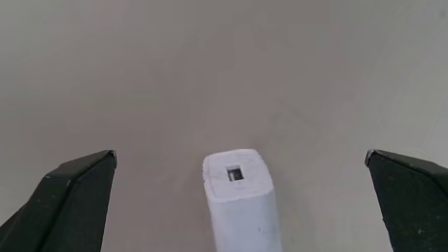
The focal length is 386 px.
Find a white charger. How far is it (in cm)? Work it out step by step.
Pixel: (245, 231)
Endpoints: (214, 235), (279, 223)
Apparent span = √((279 - 214)² + (235 - 223)²) = 66 px
Real span ≈ 2.2 cm
Distance = focal length · real span / apparent span = 386 · 2.2 / 66 = 12.9 cm
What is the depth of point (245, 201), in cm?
12.2
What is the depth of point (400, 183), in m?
0.088
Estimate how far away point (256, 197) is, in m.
0.122
